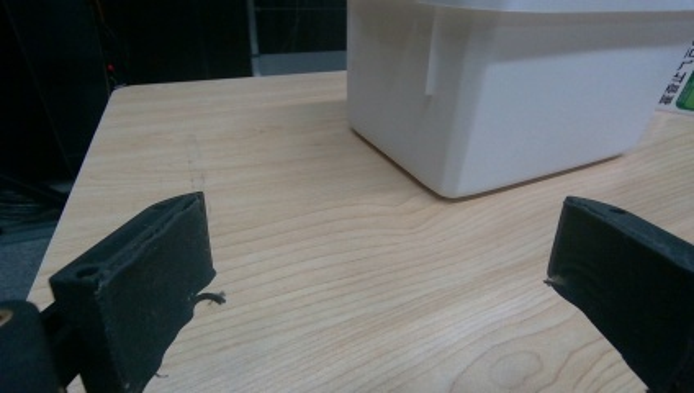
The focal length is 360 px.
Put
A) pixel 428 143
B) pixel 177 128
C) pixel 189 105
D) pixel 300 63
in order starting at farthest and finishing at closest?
1. pixel 300 63
2. pixel 189 105
3. pixel 177 128
4. pixel 428 143

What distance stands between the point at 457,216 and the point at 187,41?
1456mm

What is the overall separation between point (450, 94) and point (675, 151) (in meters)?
0.272

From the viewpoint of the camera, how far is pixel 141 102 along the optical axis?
0.403m

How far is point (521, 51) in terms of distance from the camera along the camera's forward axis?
195 mm

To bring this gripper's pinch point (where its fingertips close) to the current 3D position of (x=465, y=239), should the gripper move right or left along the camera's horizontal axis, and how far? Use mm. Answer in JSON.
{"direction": "right", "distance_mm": 60}

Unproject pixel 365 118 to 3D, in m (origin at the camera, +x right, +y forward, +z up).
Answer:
(0.016, 0.304, 0.067)

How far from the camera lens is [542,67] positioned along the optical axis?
20.9cm

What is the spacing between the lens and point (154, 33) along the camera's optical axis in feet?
4.242

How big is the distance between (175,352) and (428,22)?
0.696ft

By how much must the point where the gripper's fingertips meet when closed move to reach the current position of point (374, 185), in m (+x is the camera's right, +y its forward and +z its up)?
(0.010, 0.145, 0.015)

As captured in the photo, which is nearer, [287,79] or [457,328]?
[457,328]

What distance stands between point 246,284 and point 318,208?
0.074 m

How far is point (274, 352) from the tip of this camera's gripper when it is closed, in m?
0.075

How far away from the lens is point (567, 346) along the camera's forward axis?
0.150 meters

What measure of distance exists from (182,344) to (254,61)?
1.563 metres

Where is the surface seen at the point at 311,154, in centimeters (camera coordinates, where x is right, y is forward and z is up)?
(-3.0, 29.9, 3.5)

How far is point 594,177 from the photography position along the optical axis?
0.279 metres

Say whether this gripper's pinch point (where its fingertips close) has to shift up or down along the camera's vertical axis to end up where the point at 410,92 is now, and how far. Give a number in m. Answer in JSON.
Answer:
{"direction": "up", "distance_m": 0.078}

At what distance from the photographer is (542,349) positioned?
0.487 feet

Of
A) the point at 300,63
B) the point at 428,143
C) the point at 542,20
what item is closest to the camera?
the point at 542,20

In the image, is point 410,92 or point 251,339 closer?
point 251,339

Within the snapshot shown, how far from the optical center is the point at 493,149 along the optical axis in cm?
22.8

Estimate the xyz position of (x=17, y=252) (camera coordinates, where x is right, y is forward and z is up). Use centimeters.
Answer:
(-101.1, 108.1, -17.2)

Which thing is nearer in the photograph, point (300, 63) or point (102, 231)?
point (102, 231)

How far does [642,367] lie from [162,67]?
1596 millimetres

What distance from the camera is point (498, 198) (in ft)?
0.816
